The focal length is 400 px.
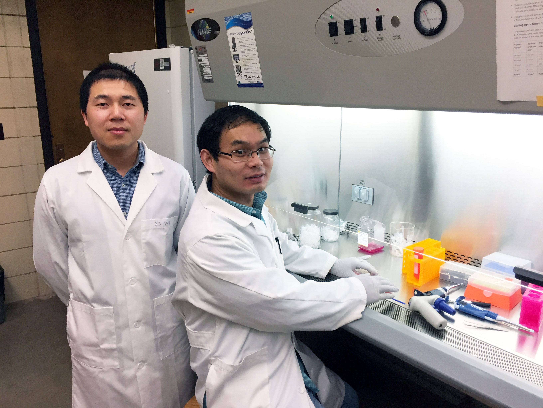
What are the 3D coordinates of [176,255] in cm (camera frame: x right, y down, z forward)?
(-36, 19, 153)

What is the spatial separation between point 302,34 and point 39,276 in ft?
9.33

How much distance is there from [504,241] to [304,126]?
1022mm

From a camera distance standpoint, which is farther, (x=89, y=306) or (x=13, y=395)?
(x=13, y=395)

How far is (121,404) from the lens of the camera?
1.44 m

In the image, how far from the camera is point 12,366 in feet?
8.00

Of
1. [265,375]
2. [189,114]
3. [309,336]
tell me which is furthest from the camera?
[189,114]

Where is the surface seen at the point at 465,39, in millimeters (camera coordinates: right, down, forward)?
(456, -386, 952)

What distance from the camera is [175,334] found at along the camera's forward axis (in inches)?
58.3

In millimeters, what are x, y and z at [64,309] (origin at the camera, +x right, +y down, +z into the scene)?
(-1548, 787, 3025)

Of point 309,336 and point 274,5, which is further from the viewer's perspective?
point 309,336

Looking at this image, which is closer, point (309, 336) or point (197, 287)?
point (197, 287)

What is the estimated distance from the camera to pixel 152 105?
222 cm

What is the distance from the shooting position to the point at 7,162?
282 centimetres

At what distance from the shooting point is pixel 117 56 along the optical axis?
239cm

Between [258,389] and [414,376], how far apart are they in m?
1.11

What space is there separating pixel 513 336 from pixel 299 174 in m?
1.23

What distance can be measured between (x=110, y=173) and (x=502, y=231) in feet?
4.64

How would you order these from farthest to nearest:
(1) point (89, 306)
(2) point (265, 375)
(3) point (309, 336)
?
(3) point (309, 336) → (1) point (89, 306) → (2) point (265, 375)

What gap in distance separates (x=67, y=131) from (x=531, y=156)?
286cm

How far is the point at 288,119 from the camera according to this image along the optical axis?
2090mm

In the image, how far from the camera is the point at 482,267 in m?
1.43

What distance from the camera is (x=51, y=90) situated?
2.84 m
